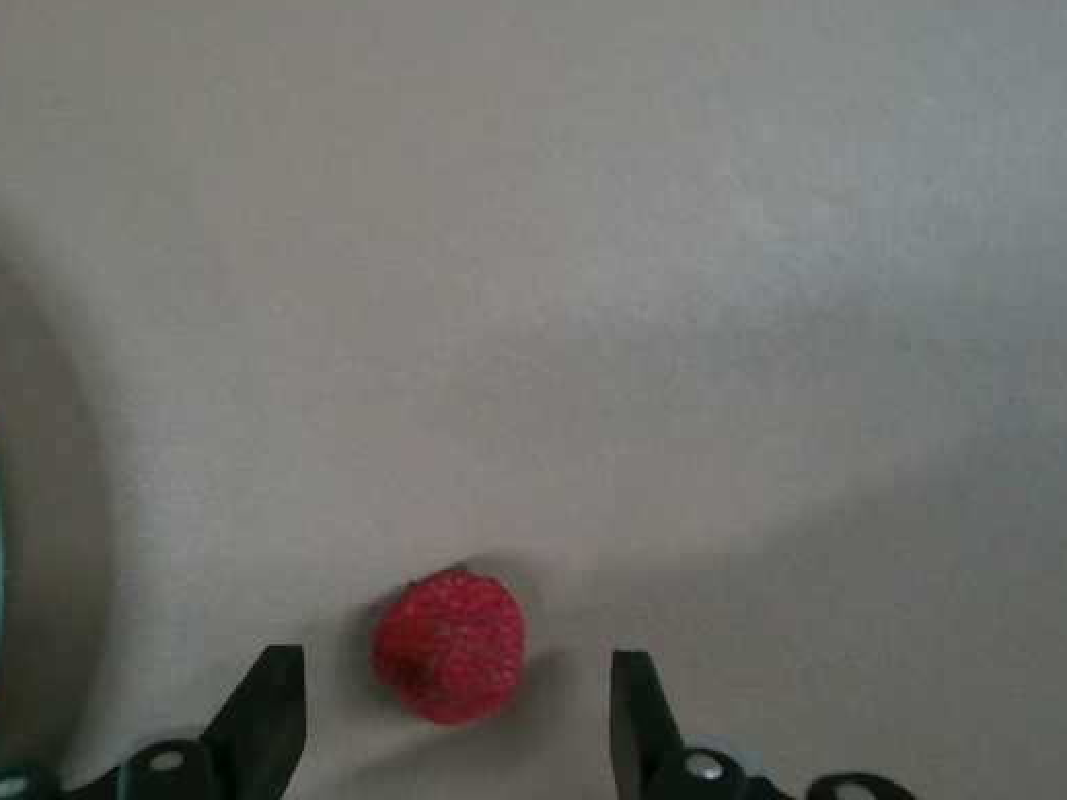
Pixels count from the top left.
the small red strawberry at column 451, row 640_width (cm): 3.1
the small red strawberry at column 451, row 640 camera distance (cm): 16.3
